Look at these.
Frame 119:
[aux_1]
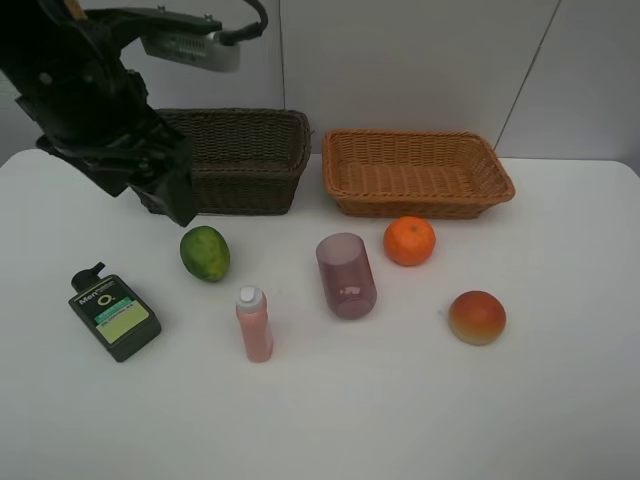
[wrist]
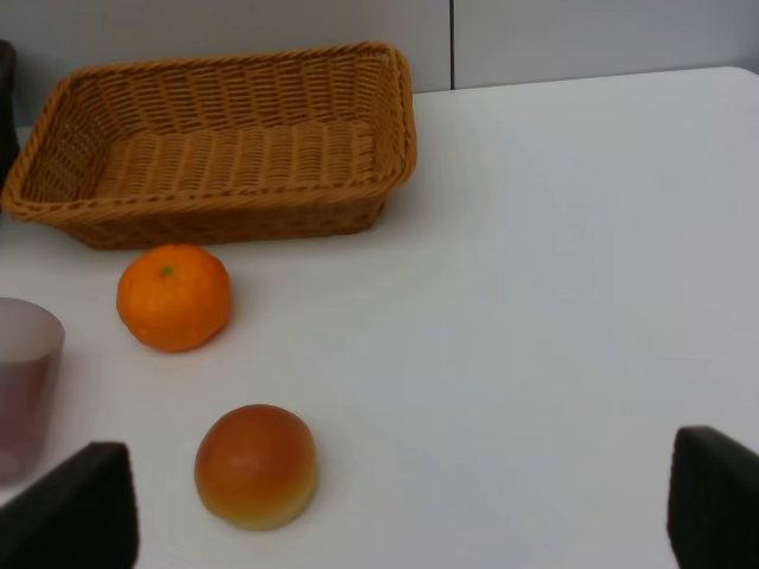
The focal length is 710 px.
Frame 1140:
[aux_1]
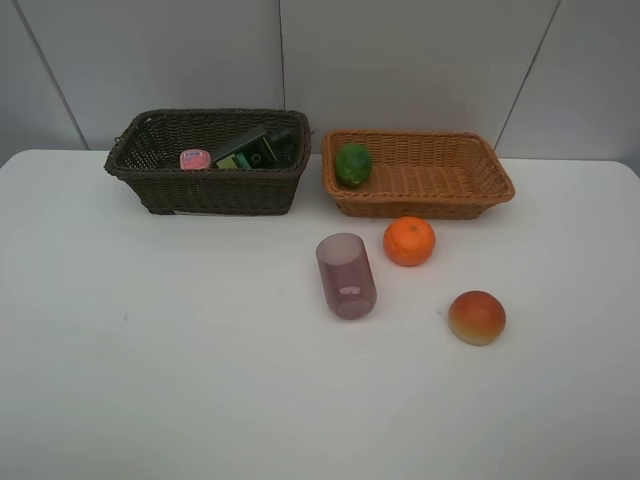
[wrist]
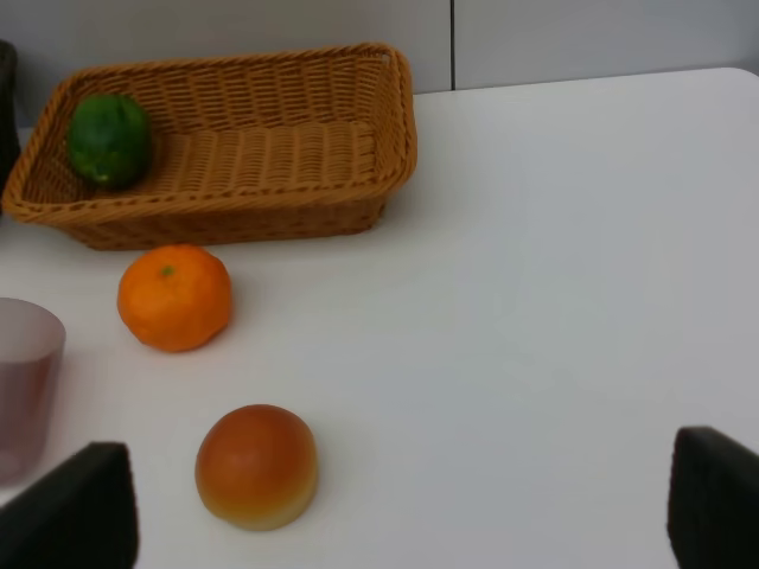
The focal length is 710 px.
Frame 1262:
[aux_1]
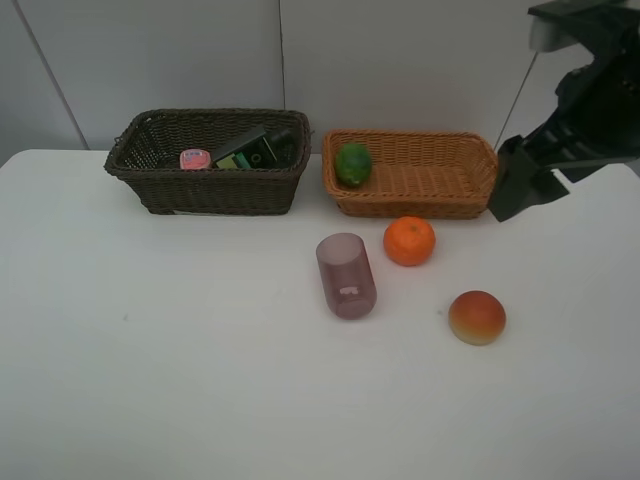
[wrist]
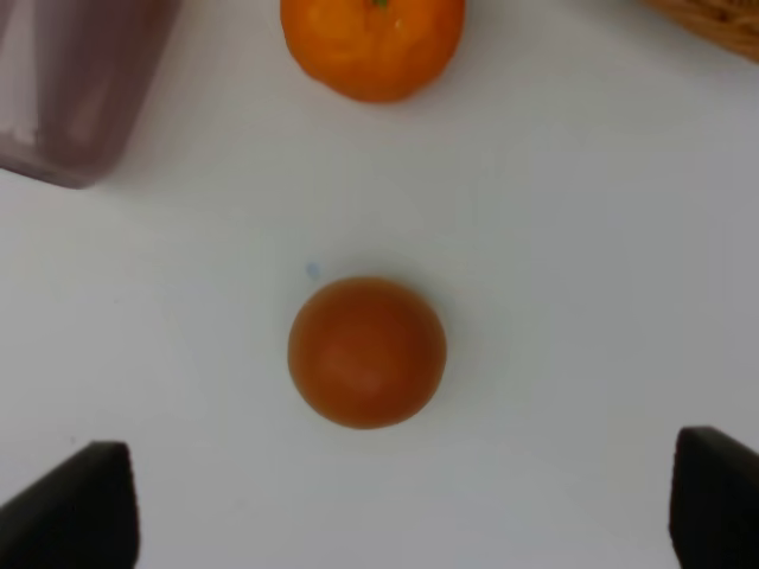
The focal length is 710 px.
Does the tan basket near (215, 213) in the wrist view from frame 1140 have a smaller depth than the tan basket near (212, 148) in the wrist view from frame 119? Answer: yes
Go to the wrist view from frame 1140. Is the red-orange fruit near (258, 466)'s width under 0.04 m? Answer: no
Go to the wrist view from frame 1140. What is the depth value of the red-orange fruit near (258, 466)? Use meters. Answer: 0.369
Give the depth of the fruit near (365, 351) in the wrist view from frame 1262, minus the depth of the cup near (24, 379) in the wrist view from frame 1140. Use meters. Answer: -0.149
